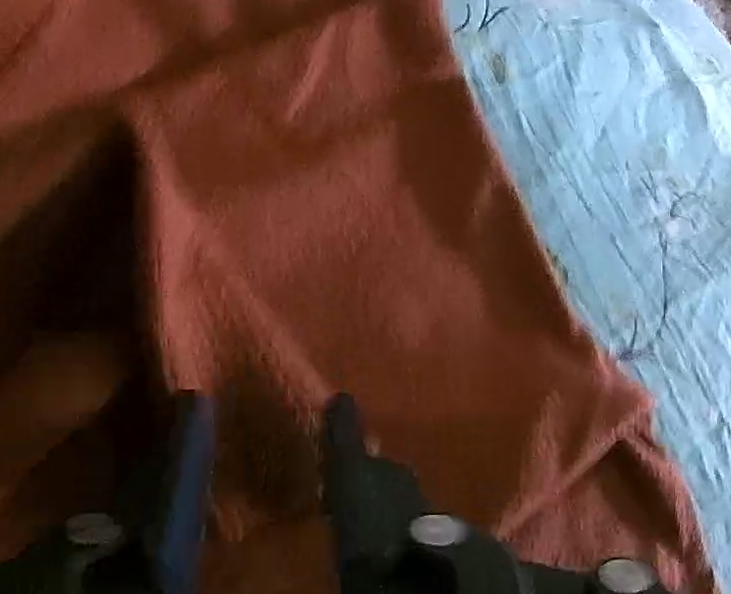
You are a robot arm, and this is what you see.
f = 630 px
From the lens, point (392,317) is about eighteen centimetres away.
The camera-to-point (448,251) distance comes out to twenty centimetres.
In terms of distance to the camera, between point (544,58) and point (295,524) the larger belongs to point (544,58).
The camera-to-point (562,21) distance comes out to thirty-four centimetres.
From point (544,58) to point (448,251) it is seventeen centimetres.
